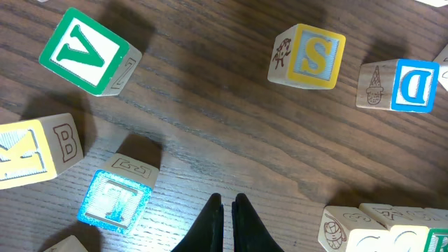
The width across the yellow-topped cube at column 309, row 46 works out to 1.5 inches.
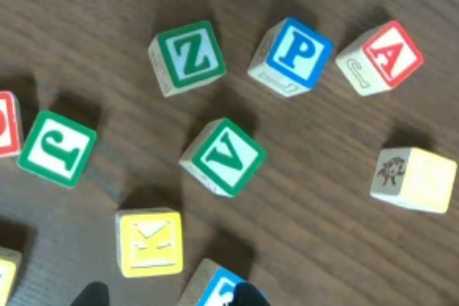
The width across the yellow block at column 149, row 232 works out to 1.2 inches.
